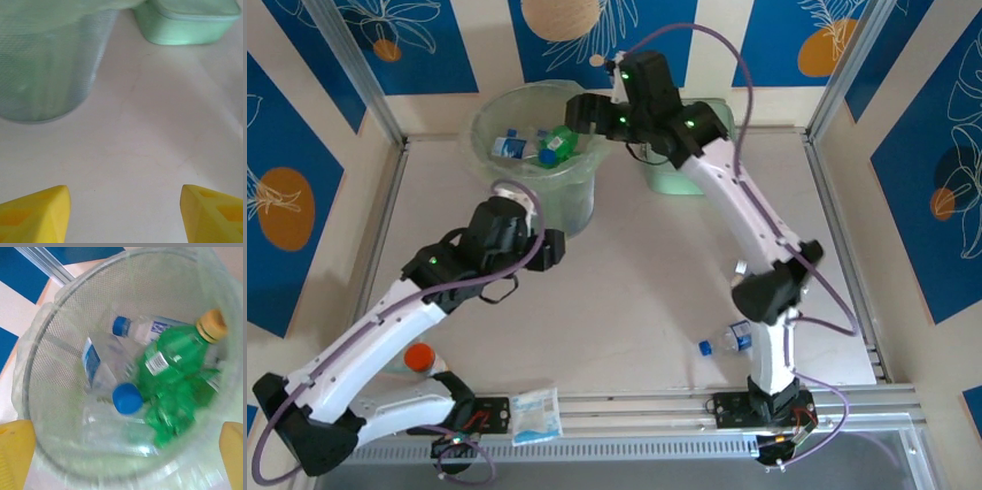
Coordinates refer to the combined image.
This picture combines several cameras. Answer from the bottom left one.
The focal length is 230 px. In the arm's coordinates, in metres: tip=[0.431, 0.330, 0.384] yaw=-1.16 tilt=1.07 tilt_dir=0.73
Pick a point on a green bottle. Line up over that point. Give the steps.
Green bottle: at (172, 356)
Where the gripper would land: (186, 451)
Error right in the image ~ -0.019 m
Error up in the image ~ 0.101 m
Image right, in the arm's axes = (cos(yaw), sin(yaw)) = (cos(-1.16), sin(-1.16)) = (0.399, -0.917)
Image up, in the arm's axes = (-sin(yaw), cos(yaw)) = (0.917, 0.399)
Move = error right * image right + error up * image up = -0.019 * (0.399, -0.917) + 0.101 * (0.917, 0.399) = (0.085, 0.058) m
New position = tip + move = (0.431, 0.330) + (0.085, 0.058) = (0.516, 0.388) m
Distance to move = sqrt(0.085**2 + 0.058**2) = 0.103 m
Lined up to begin with (within 0.02 m)? 0.103 >= 0.02, so no
